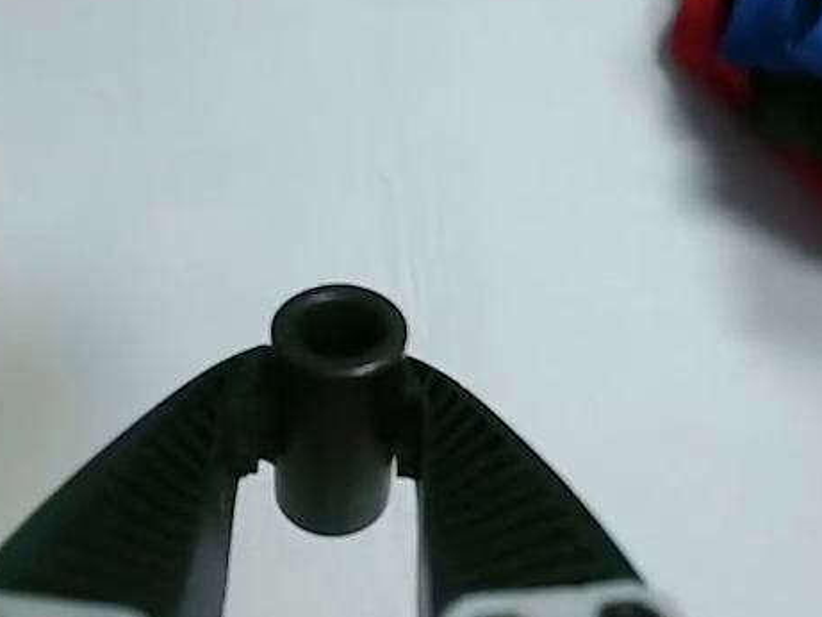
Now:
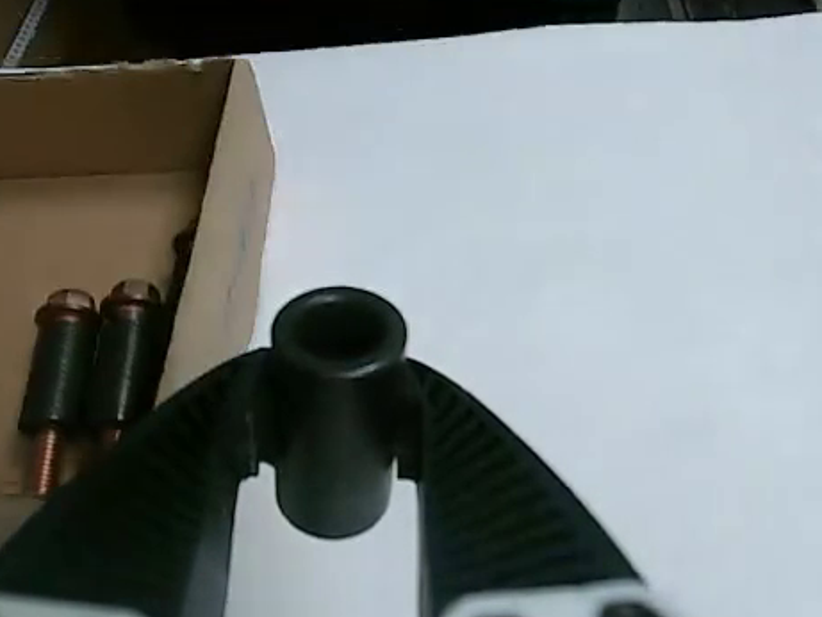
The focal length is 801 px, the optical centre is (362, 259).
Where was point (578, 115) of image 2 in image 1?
[218, 24]
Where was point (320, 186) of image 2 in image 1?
out of view
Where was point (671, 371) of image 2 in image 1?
[280, 261]
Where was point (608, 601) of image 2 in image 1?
on the gripper
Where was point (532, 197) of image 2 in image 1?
[176, 110]
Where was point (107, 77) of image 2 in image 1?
out of view
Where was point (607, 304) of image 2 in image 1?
[234, 207]
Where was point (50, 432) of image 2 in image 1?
out of view
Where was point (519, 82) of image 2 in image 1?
out of view
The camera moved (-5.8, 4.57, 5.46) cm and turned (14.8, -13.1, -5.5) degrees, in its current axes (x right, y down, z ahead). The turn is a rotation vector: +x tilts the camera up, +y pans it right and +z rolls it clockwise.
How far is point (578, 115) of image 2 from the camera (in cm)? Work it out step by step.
Match in image 1: (218, 24)
Lens distortion: small
Corrected for the turn = (218, 24) rotated by (-14.8, 13.1, 5.5) degrees = (418, 236)
Parallax in x = 418 − 578 = -160 px
Pixels from centre = 418 − 362 = 56 px
Depth = (focal length × move right − pixels from centre × move ahead) ÷ parallax = (801 × (-5.8) − 56 × 5.46) ÷ (-160) = (-4645.8 − 305.76) ÷ (-160) = -4951.56 ÷ (-160) = 30.9 cm
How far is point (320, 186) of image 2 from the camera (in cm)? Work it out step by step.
Match in image 1: out of view, so can't triangulate
Estimated depth ≈ 30.7 cm
